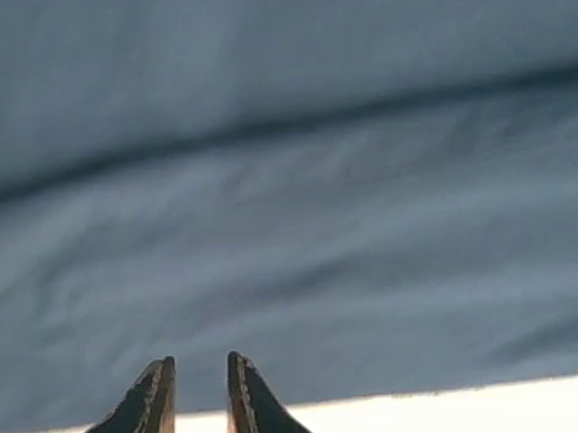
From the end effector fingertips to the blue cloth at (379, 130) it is 10.1 centimetres.
